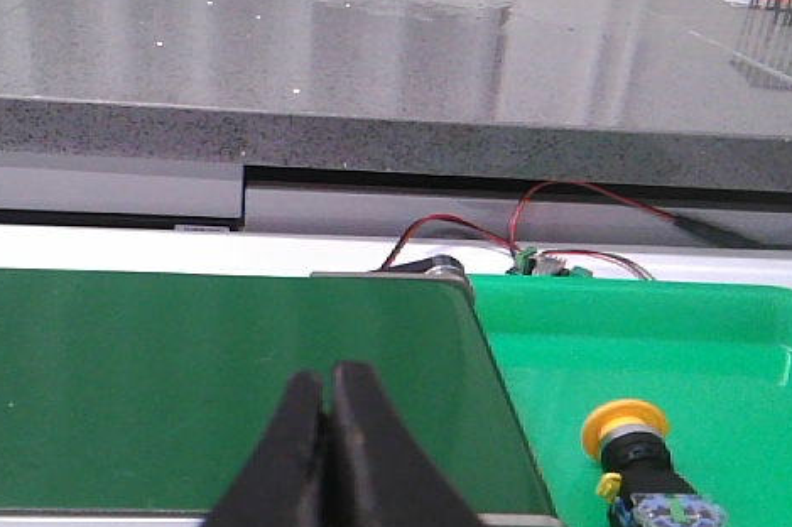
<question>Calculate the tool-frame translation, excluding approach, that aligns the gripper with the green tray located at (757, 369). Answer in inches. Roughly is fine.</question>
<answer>It's 9 inches right and 6 inches down.</answer>
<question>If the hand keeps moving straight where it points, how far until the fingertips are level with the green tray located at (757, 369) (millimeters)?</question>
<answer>That'd be 273 millimeters.</answer>
